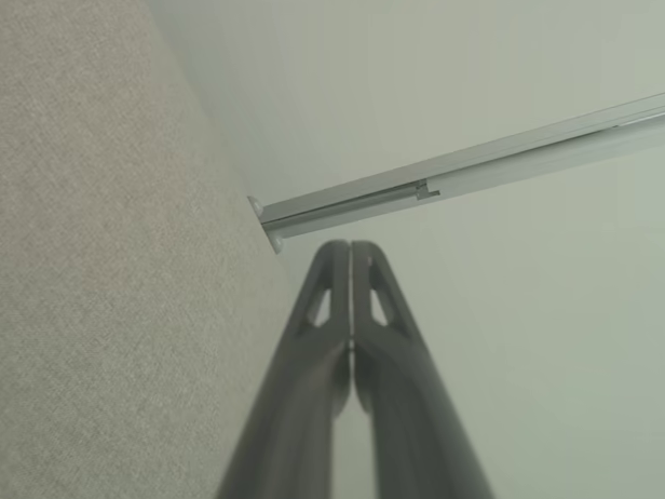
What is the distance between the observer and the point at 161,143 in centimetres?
32.3

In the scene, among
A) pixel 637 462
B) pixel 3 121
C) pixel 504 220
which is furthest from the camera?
pixel 637 462

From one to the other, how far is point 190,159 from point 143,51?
2.97 inches

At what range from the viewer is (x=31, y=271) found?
0.211 metres

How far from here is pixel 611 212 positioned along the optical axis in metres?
0.727

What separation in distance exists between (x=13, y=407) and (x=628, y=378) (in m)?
0.966

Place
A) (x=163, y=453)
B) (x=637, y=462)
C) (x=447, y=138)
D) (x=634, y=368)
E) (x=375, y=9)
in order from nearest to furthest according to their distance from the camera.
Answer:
(x=163, y=453)
(x=375, y=9)
(x=447, y=138)
(x=634, y=368)
(x=637, y=462)

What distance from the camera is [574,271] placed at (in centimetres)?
79.7

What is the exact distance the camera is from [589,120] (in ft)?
2.114

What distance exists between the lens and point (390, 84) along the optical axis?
64.0 centimetres

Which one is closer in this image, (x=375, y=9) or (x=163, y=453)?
(x=163, y=453)

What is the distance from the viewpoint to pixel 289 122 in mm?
686

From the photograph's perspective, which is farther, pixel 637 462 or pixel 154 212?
pixel 637 462

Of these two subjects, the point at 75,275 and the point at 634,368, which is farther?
the point at 634,368

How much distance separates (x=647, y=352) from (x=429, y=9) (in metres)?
0.675

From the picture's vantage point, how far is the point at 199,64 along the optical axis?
64.5 cm

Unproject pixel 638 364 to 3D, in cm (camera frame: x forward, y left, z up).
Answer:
(89.8, -51.3, -19.4)

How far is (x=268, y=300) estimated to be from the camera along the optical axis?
0.423 m

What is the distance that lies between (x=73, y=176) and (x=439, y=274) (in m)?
0.652

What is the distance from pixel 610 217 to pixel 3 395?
0.746 meters

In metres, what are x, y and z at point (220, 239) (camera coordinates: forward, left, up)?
(0.369, 0.076, 0.008)

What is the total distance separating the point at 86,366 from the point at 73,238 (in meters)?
0.054

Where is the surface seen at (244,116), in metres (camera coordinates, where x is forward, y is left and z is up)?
(0.685, 0.116, 0.174)
